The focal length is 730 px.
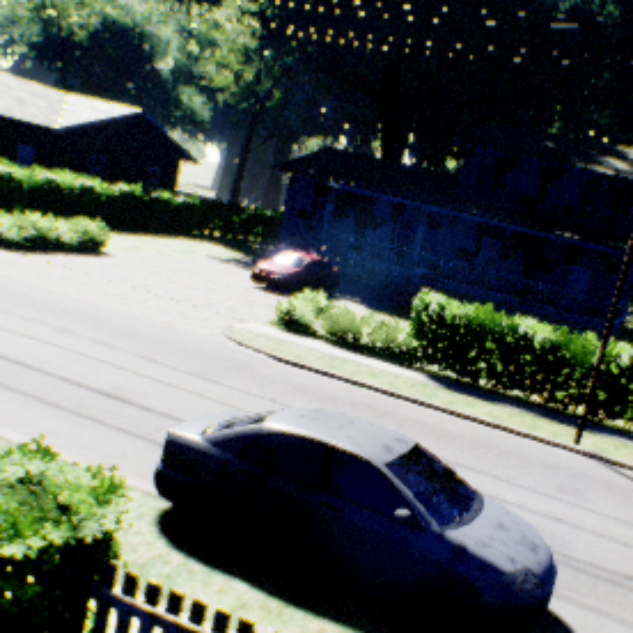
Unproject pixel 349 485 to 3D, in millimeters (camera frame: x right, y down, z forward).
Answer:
(414, 1905, 8156)

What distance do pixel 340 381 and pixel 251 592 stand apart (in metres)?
10.7

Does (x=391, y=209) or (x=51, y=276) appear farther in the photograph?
(x=391, y=209)

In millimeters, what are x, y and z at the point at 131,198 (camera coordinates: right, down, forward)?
(-9869, -6424, 44124)

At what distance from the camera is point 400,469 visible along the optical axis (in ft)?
27.1

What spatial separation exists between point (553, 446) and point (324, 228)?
77.2 feet

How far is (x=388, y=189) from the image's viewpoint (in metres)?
38.0

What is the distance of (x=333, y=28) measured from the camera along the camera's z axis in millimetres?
53205

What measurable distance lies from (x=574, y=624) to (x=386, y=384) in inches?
412

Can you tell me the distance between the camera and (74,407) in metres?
12.9

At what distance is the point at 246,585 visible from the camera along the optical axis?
789cm

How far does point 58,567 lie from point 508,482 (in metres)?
9.38

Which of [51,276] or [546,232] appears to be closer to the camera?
[51,276]

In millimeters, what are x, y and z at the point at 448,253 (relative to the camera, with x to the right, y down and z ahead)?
(7485, -3397, 40184)

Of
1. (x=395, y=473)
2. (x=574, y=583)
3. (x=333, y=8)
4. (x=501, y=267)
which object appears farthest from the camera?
(x=333, y=8)

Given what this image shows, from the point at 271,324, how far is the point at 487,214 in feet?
53.3

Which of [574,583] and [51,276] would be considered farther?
[51,276]

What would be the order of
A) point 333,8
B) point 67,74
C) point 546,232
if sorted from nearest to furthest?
point 546,232, point 333,8, point 67,74

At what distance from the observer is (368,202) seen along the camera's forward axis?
42.1m

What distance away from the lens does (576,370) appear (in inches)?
754

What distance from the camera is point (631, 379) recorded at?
1853 cm

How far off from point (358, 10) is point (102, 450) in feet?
152

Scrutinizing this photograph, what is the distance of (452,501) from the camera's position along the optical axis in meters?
8.33
